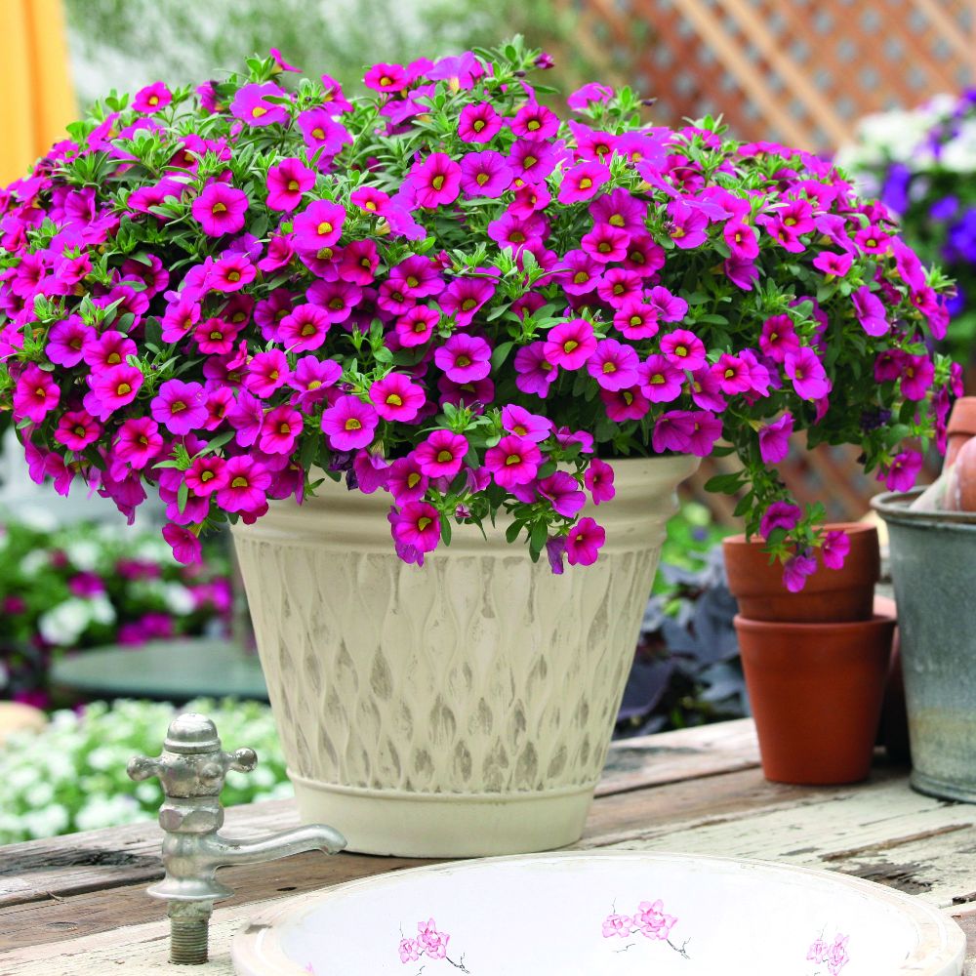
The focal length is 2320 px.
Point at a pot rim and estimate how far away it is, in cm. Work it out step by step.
Position in the image: (814, 627)
Edges: (734, 625), (896, 623)
Apparent span = sqrt((896 - 734)^2 + (625 - 623)^2) = 162 px
Actual span ≈ 9.9 cm
Distance from the camera = focal length * actual span / apparent span = 2320 * 9.9 / 162 = 141.8 cm
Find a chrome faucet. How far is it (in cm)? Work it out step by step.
Position in the image: (200, 829)
Edges: (200, 715), (206, 959)
Apparent span = sqrt((206 - 200)^2 + (959 - 715)^2) = 244 px
Actual span ≈ 11.7 cm
Distance from the camera = focal length * actual span / apparent span = 2320 * 11.7 / 244 = 111.2 cm
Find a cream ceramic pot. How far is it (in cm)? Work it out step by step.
Position in the image: (449, 668)
Edges: (273, 703), (636, 632)
Apparent span = sqrt((636 - 273)^2 + (703 - 632)^2) = 370 px
Actual span ≈ 20.0 cm
Distance from the camera = focal length * actual span / apparent span = 2320 * 20.0 / 370 = 125.4 cm
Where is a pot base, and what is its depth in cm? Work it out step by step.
Position in the image: (446, 820)
Edges: (300, 811), (584, 823)
Apparent span = sqrt((584 - 300)^2 + (823 - 811)^2) = 284 px
Actual span ≈ 15.6 cm
Distance from the camera = focal length * actual span / apparent span = 2320 * 15.6 / 284 = 127.4 cm
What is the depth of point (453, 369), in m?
1.156
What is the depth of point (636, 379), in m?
1.163
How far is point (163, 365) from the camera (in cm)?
117.1
